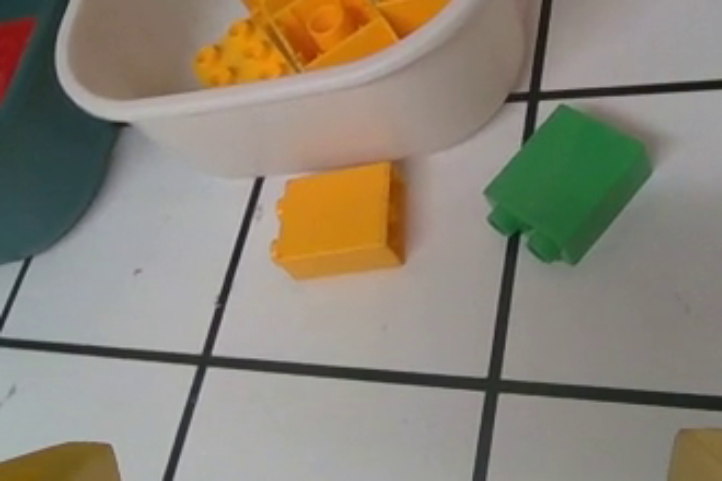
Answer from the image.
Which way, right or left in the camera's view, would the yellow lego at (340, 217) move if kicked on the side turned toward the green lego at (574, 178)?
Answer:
left
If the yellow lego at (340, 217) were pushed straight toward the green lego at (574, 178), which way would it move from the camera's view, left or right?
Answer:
right
